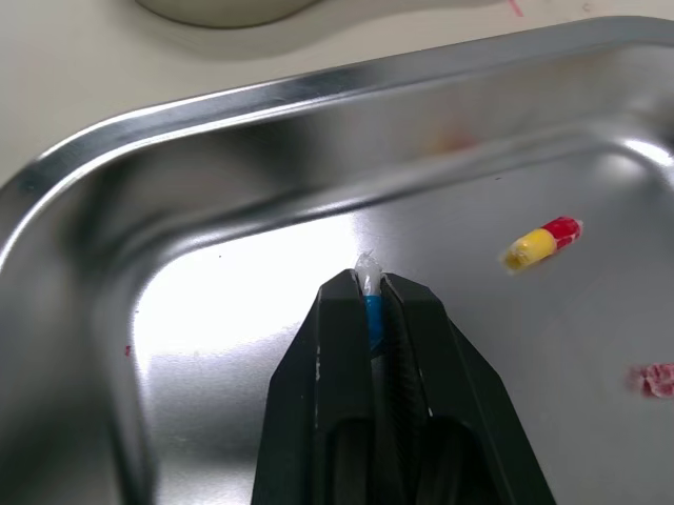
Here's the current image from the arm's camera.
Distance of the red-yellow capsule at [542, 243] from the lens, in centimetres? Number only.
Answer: 10.4
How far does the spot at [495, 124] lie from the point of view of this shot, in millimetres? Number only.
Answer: 112
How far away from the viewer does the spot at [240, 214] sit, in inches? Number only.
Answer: 4.2
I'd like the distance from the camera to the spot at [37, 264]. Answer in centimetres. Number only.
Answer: 8.1
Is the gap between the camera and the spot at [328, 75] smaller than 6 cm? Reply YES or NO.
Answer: NO
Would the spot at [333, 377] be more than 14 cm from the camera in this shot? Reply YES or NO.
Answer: NO
